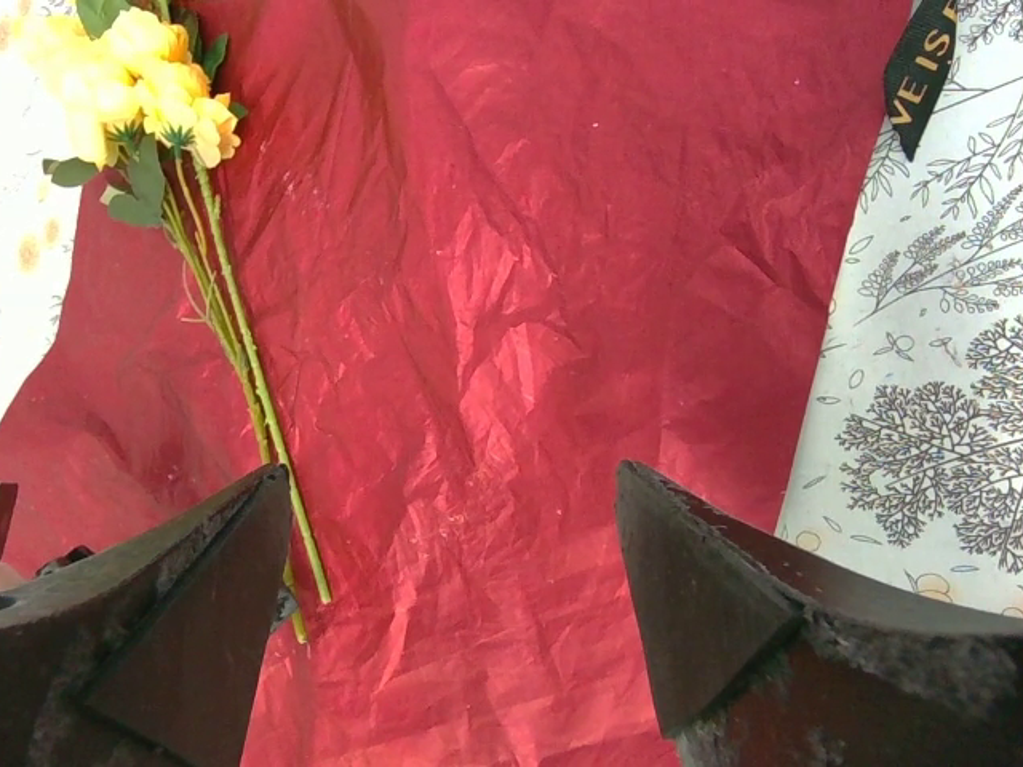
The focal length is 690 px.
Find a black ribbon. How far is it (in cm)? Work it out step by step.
Position in the image: (921, 56)
Edges: (887, 62), (944, 84)
Span in pixels = √((944 − 887)² + (84 − 62)²) = 61 px
Real span ≈ 2.1 cm
Depth = focal length × real span / span in pixels = 690 × 2.1 / 61 = 23.8 cm
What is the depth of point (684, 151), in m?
0.282
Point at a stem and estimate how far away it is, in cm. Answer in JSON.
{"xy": [202, 171], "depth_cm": 42.9}
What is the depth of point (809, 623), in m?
0.068
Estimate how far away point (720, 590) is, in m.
0.091
